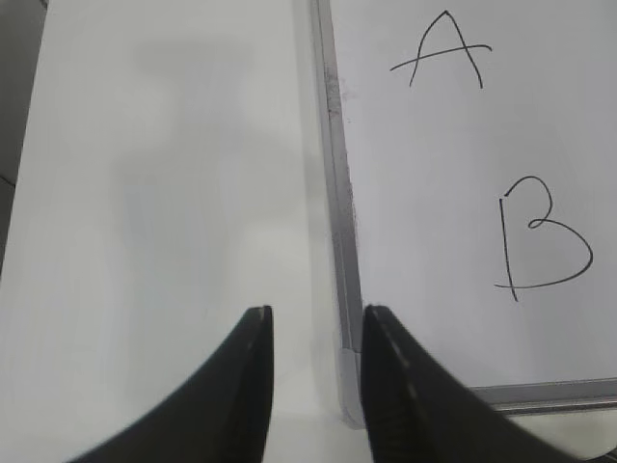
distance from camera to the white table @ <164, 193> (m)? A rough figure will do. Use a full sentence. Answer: The white table @ <164, 193> lies at roughly 0.40 metres from the camera.
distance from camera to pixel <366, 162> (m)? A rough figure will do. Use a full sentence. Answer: Pixel <366, 162> lies at roughly 0.40 metres from the camera.
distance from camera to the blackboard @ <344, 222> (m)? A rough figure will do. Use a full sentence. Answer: The blackboard @ <344, 222> lies at roughly 0.39 metres from the camera.
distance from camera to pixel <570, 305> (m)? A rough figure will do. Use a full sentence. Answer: Pixel <570, 305> lies at roughly 0.36 metres from the camera.
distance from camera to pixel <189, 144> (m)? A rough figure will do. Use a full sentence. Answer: Pixel <189, 144> lies at roughly 0.41 metres from the camera.
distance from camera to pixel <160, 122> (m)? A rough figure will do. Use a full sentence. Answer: Pixel <160, 122> lies at roughly 0.42 metres from the camera.
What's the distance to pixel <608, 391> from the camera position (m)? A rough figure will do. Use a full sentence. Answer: From the lens, pixel <608, 391> is about 0.34 metres away.
